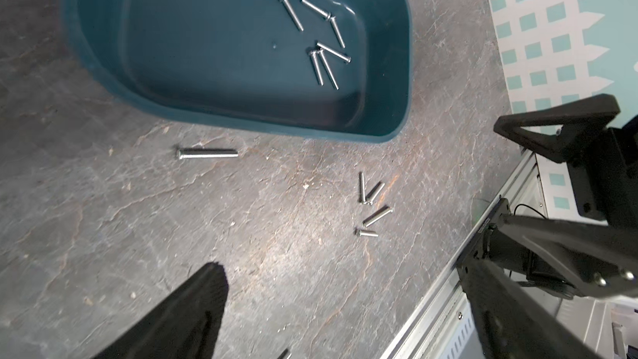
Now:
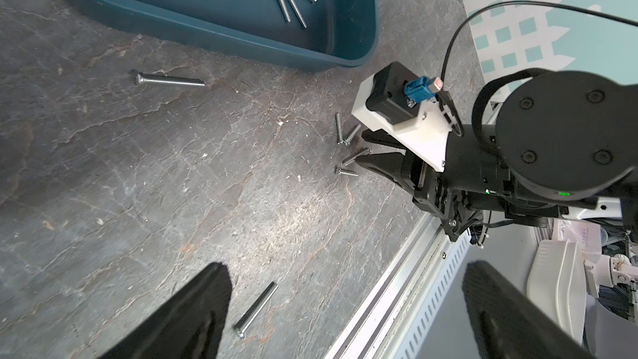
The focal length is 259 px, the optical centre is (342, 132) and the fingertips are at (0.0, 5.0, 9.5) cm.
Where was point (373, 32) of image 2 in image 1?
[405, 104]
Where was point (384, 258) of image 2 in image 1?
[398, 320]
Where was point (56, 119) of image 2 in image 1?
[104, 198]
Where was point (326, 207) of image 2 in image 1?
[344, 269]
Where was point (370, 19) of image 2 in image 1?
[403, 90]
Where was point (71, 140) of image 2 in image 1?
[114, 217]
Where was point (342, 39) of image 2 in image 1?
[372, 110]
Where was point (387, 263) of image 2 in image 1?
[400, 325]
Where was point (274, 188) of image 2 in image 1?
[295, 253]
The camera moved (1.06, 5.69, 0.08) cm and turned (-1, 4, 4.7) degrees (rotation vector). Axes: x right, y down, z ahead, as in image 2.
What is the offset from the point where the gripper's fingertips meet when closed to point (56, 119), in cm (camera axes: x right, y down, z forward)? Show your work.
In image 1: (104, 198)
Lens distortion: small
With the camera's turn undone = (104, 198) rotated by (1, -4, -4.7) degrees = (76, 219)
Shift in y = 219 - 119 = 100 px
Pixels from centre = 219 - 132 = 87 px
Depth = (focal length · move down - pixels from centre · move ahead) / shift = (259 · 5.69 - 87 · 0.08) / 100 = (1473.71 - 6.96) / 100 = 1466.75 / 100 = 14.7 cm
Right of the camera ≈ -16.3 cm
Down from the camera ≈ -0.6 cm
Offset = (right, down, depth) - fingertips = (-16.3, -0.6, 14.7) - (0.0, 5.0, 9.5) = (-16.3, -5.6, 5.2) cm
Between the fingers? no
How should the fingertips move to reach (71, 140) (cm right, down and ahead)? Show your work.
In image 1: (114, 217)
Lens distortion: small
With the camera's turn undone = (114, 217) rotated by (1, -4, -4.7) degrees = (90, 238)
Shift in y = 238 - 140 = 98 px
Pixels from centre = 238 - 132 = 106 px
Depth = (focal length · move down - pixels from centre · move ahead) / shift = (259 · 5.69 - 106 · 0.08) / 98 = (1473.71 - 8.48) / 98 = 1465.23 / 98 = 15.0 cm
Right of the camera = (x - centre x) · depth / focal length = (71 - 342) · 15.0 / 259 = -15.7 cm
Down from the camera = (y - centre y) · depth / focal length = (140 - 132) · 15.0 / 259 = 0.5 cm
Offset = (right, down, depth) - fingertips = (-15.7, 0.5, 15.0) - (0.0, 5.0, 9.5) = (-15.7, -4.5, 5.5) cm
Between the fingers? no
